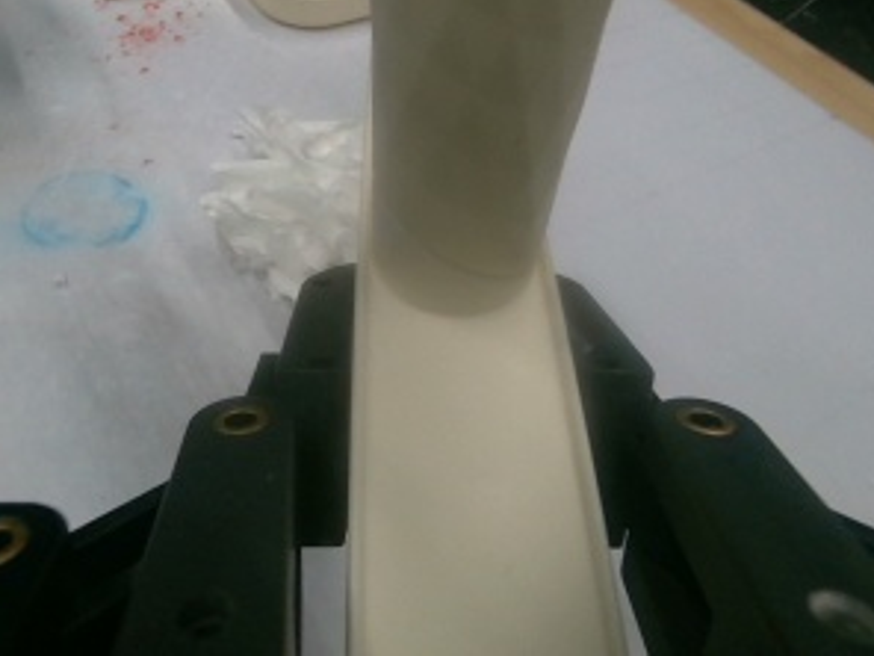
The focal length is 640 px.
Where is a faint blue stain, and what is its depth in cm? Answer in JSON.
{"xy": [84, 211], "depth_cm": 26.1}
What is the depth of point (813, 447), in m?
0.232
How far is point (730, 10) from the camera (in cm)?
46.6
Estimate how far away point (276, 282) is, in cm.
24.3
